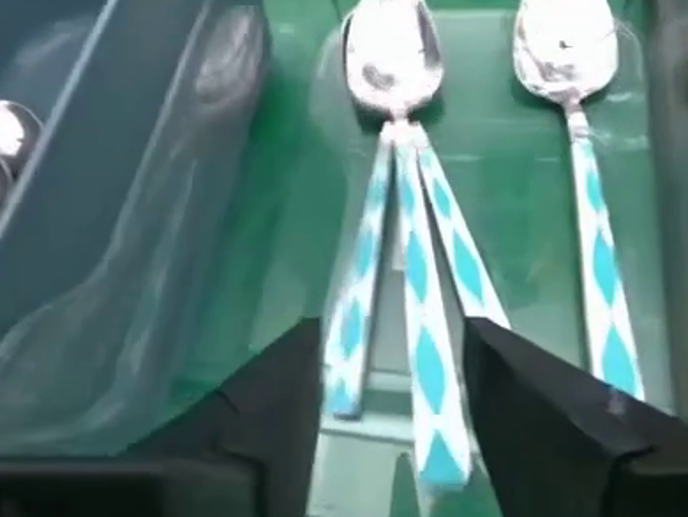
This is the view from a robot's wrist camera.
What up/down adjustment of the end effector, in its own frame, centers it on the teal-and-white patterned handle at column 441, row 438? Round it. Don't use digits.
Six centimetres down.

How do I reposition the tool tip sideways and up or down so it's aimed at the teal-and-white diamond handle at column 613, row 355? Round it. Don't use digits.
Seven centimetres right / four centimetres down.

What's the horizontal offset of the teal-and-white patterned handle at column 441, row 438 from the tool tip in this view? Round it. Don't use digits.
Two centimetres right.

